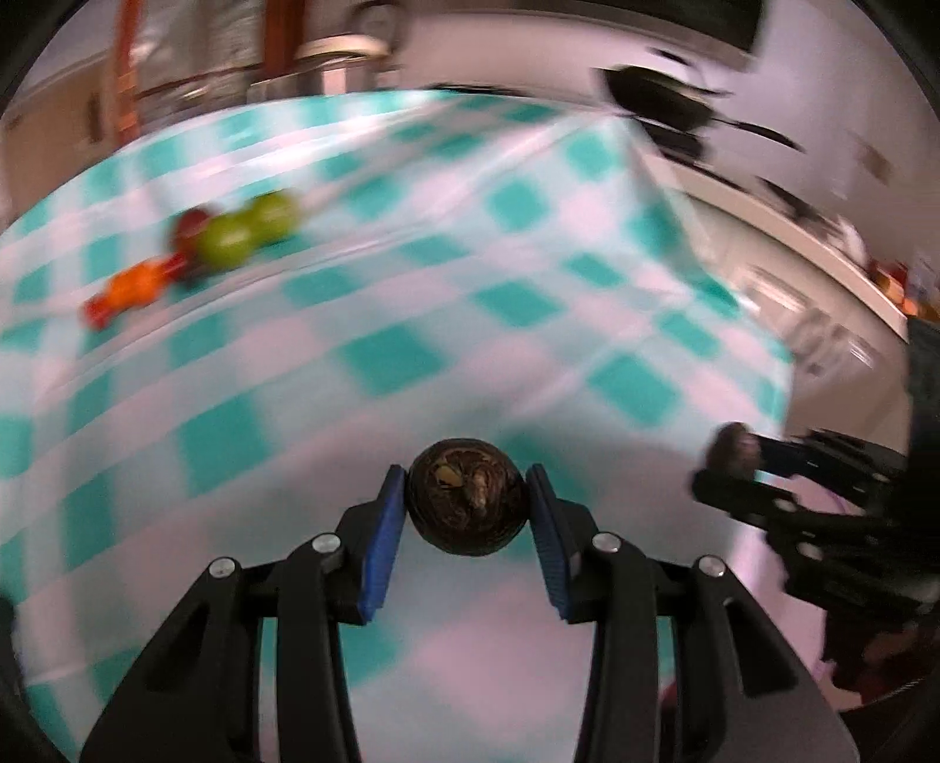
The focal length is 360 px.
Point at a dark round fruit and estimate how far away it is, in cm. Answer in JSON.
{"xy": [467, 496], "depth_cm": 10.5}
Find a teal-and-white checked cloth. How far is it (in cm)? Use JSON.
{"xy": [412, 329], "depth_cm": 24.2}
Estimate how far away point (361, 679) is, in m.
0.10
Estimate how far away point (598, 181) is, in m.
0.34
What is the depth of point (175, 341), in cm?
21.5
